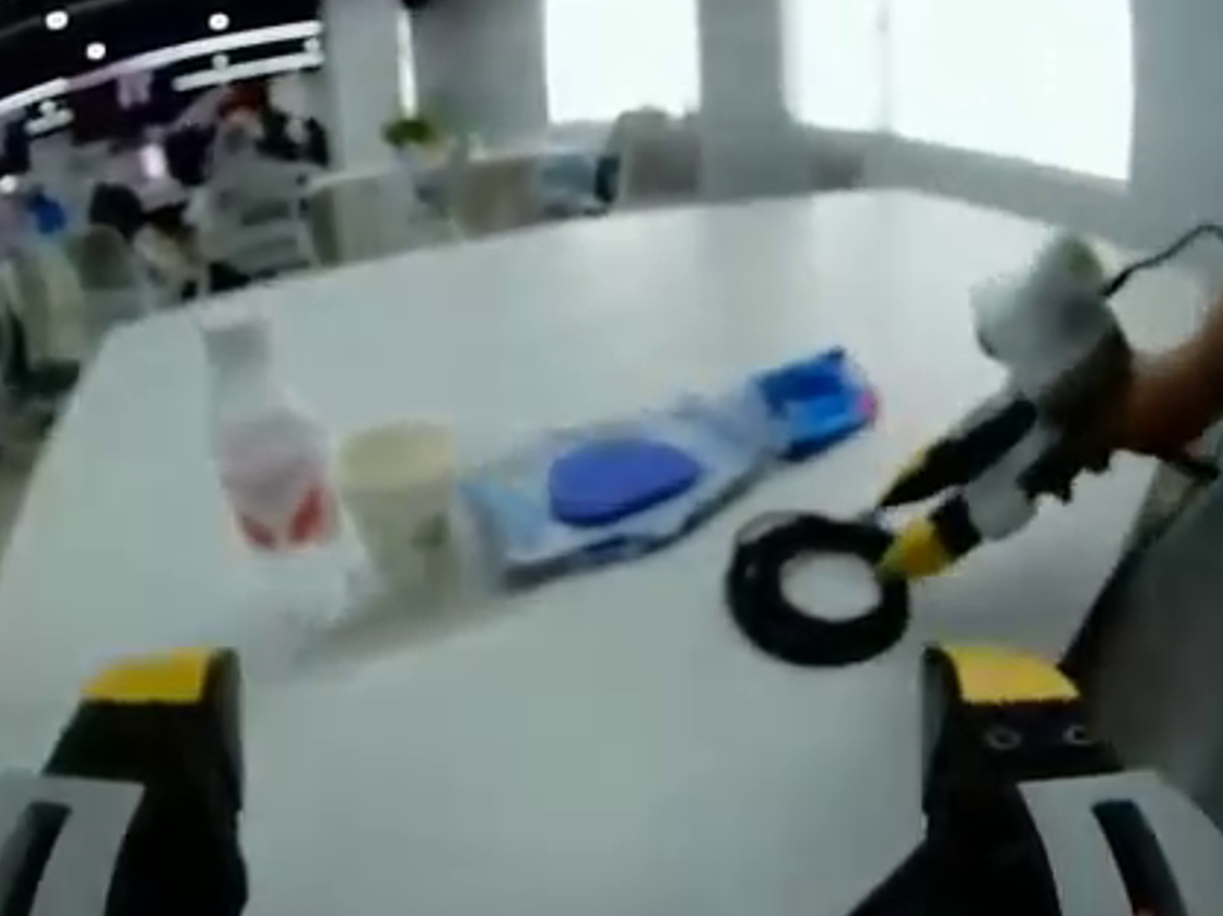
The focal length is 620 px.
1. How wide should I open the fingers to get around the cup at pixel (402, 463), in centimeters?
5.7 centimeters.
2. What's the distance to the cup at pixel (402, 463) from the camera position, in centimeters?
32.3 centimeters.
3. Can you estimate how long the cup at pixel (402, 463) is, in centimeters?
9.2 centimeters.
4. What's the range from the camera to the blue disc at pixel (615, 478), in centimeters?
41.6 centimeters.
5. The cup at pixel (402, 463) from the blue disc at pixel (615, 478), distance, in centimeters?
15.3 centimeters.
